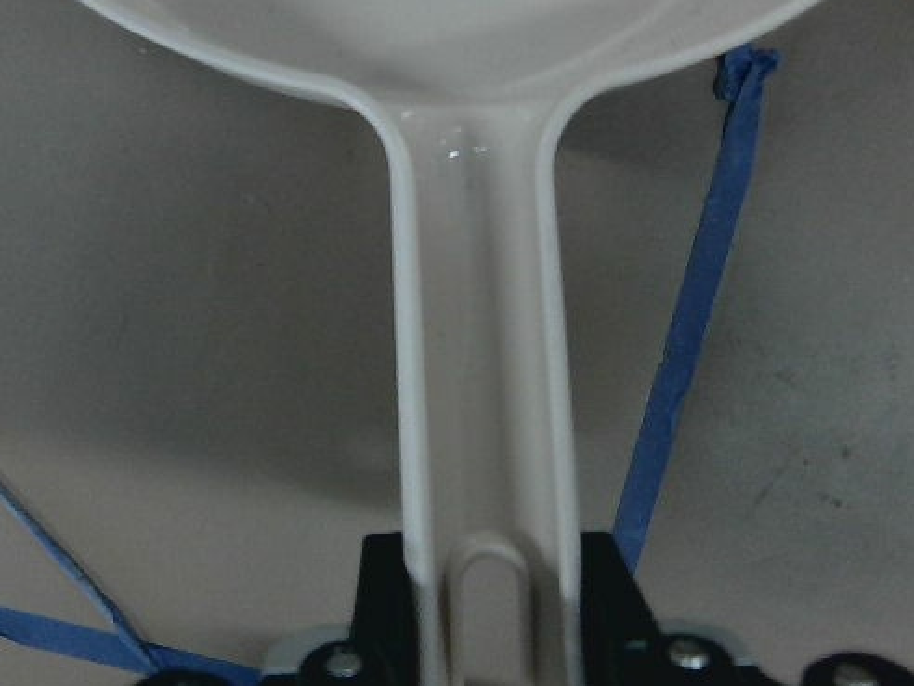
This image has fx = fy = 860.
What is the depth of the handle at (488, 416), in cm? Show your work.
Physical size ≈ 2.8 cm
Edges: (402, 420), (570, 414)
Size in pixels = √((570 - 402)² + (420 - 414)²) = 168 px
Distance = focal length × physical size / size in pixels = 860 × 2.8 / 168 = 14.3 cm
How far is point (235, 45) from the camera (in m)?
0.205
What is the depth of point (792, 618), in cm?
24.8
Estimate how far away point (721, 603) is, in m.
0.248
